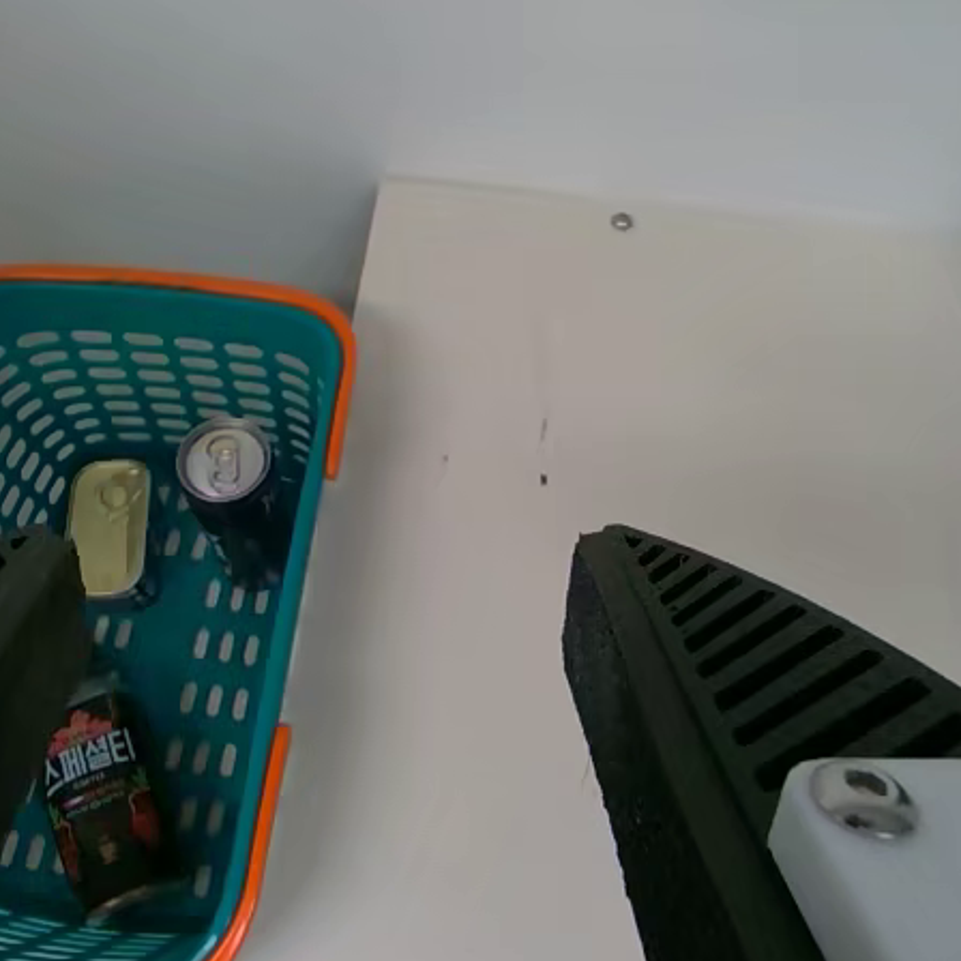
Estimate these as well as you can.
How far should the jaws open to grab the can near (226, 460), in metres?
0.049 metres
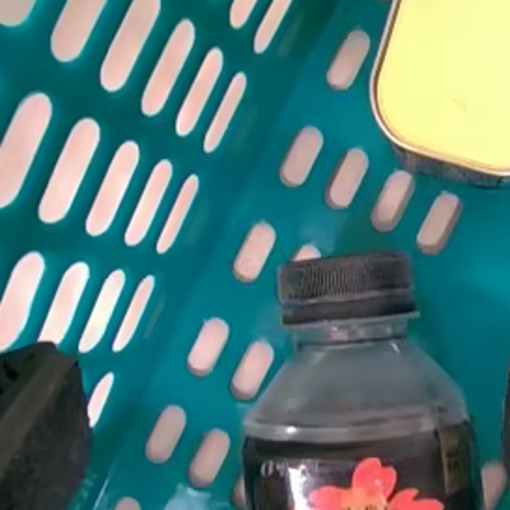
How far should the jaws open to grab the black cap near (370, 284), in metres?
0.017 metres
